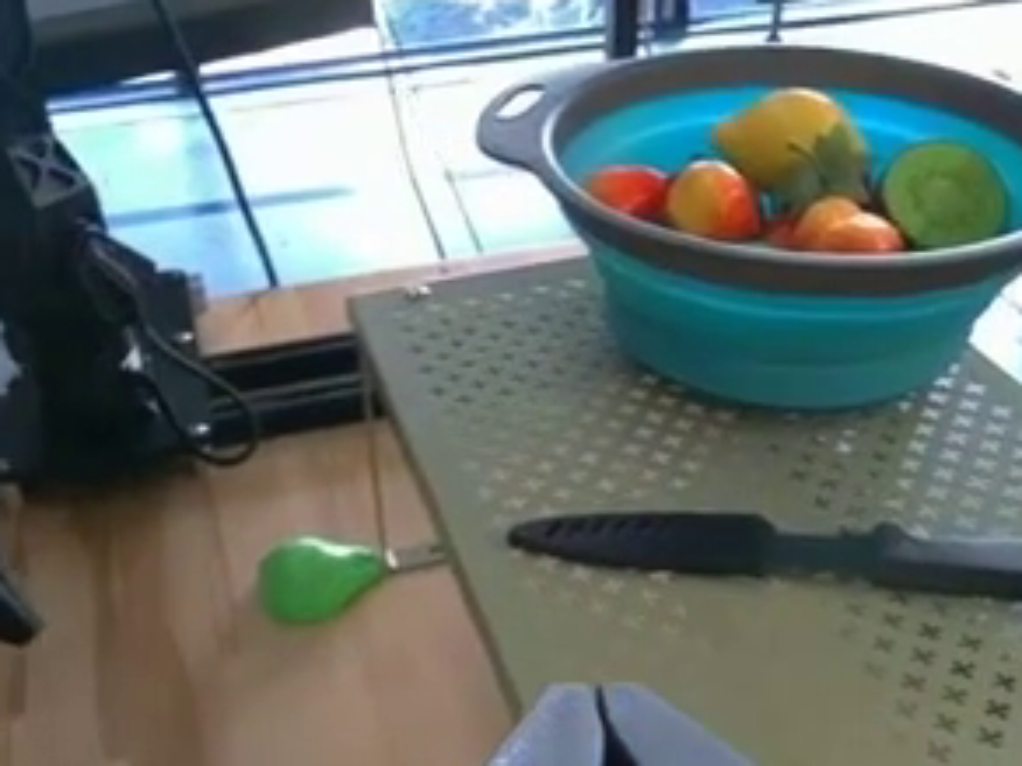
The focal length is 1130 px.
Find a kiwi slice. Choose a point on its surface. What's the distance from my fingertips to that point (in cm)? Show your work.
Where the fingertips would meet: at (612, 719), depth ~ 10.9 cm
Kiwi slice: at (943, 180), depth ~ 42.7 cm
Forward = object depth - fingertip depth = 42.7 - 10.9 = 31.8 cm
Right of the fingertips ~ 15.7 cm
Down from the fingertips ~ -15.0 cm
Total distance = sqrt(forward**2 + right**2 + down**2) = sqrt(31.8**2 + 15.7**2 + (-15.0)**2) = 38.5 cm
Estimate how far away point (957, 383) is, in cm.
42.4
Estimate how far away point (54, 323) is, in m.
0.598
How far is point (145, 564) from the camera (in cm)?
58.9
